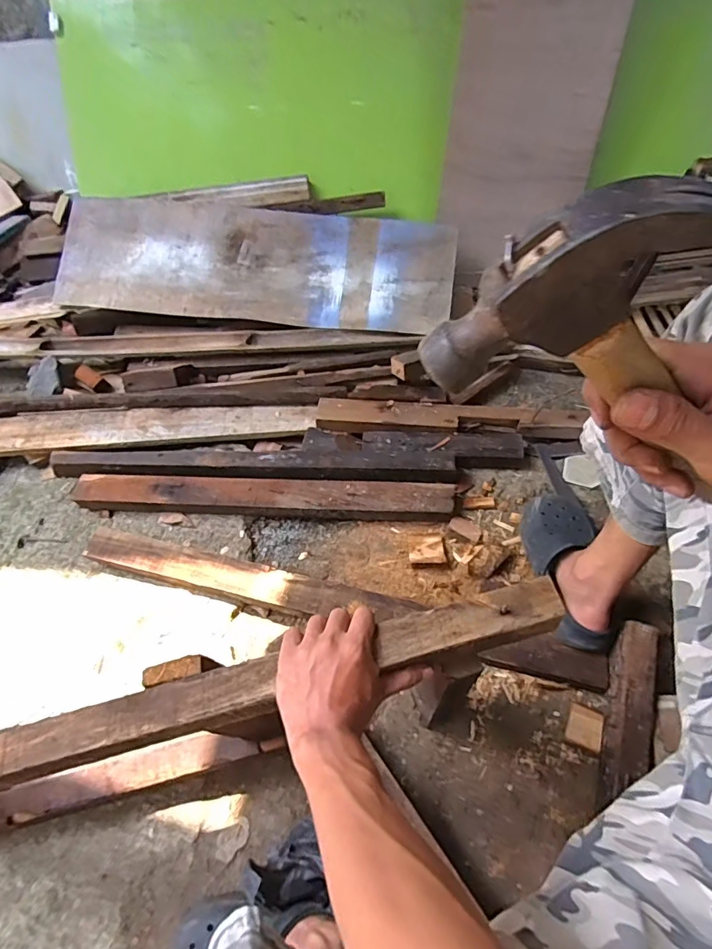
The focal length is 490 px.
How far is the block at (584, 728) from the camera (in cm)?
72.2
